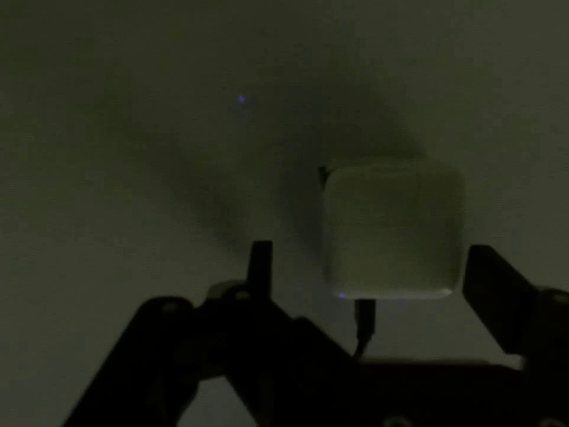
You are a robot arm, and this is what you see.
[request] The small whitish rounded-square charger plug @ (393, 230) vs the point at (168, 172): is the first one farther from the camera?
[reply] No.
[request] How far is the point at (433, 197) from where the picture was taken? Reply in plain English.
[reply] The camera sees the point at (433, 197) at a depth of 132 mm.
[request] How distant is the small whitish rounded-square charger plug @ (393, 230) from the point at (335, 129)? Reply in plain English.
[reply] The 3D distance between the point at (335, 129) and the small whitish rounded-square charger plug @ (393, 230) comes to 46 mm.
[request] does the point at (329, 75) exceed 300 mm in distance from the camera
[reply] No.
[request] Say whether the point at (335, 129) is located less than 380 mm from the camera that shot this.
[reply] Yes.
[request] How far away does the point at (82, 74) sit from the point where this was shot? Reply in plain English.
[reply] Measured from the camera, the point at (82, 74) is 156 mm away.
